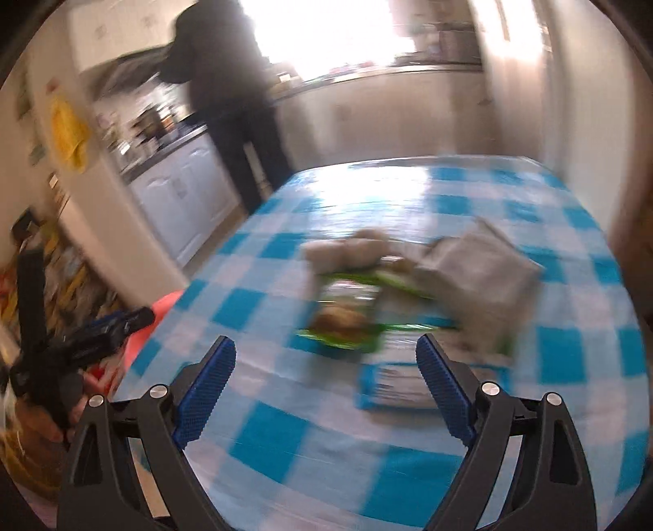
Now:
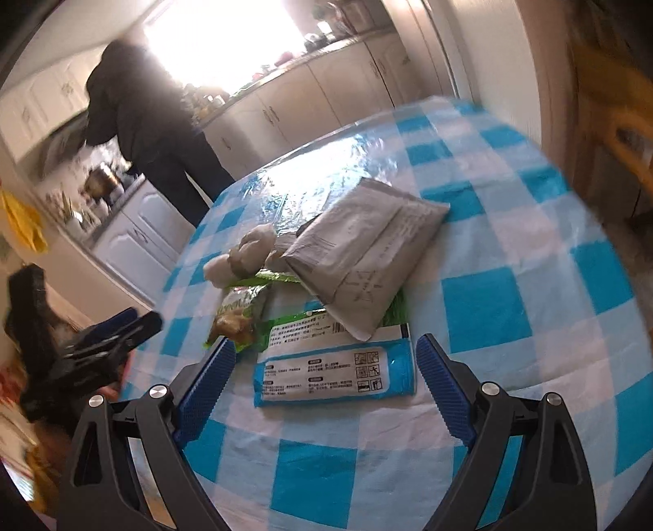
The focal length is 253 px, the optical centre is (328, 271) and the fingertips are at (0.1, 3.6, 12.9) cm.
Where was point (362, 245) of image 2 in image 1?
[489, 280]
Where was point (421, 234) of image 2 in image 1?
[526, 285]
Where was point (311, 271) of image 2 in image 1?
[454, 291]
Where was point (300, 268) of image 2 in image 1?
[441, 285]
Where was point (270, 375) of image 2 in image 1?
[389, 379]
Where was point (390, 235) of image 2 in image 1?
[509, 279]
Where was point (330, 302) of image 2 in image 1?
[464, 323]
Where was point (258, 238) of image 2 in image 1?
[377, 238]
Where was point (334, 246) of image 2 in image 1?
[470, 274]
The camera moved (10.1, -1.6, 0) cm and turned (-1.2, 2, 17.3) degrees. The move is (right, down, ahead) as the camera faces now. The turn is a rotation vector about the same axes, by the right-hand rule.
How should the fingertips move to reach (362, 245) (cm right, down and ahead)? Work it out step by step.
Match in image 1: (489, 280)
Lens distortion: too large to triangulate
Depth ≈ 18.4 cm
Right of the camera = (x - centre x) × depth / focal length = (362 - 328) × 18.4 / 253 = 2.5 cm
Down from the camera = (y - centre y) × depth / focal length = (245 - 271) × 18.4 / 253 = -1.9 cm
Offset = (right, down, depth) - fingertips = (2.5, -1.9, 18.4) - (0.1, 3.6, 12.9) = (2.4, -5.5, 5.5) cm
Between the fingers? no
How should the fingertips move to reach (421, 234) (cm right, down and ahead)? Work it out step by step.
Match in image 1: (526, 285)
Lens distortion: too large to triangulate
Depth ≈ 18.8 cm
Right of the camera ≈ 7.3 cm
Down from the camera ≈ -2.9 cm
Offset = (right, down, depth) - fingertips = (7.3, -2.9, 18.8) - (0.1, 3.6, 12.9) = (7.2, -6.5, 5.9) cm
Between the fingers? no
